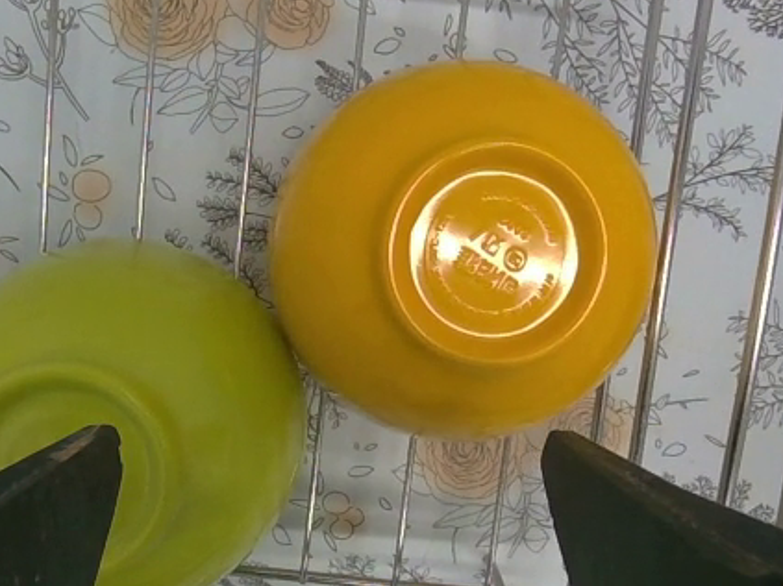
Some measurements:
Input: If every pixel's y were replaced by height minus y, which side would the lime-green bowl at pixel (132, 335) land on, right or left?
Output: Left.
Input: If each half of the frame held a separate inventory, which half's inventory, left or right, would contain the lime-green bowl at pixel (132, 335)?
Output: Left.
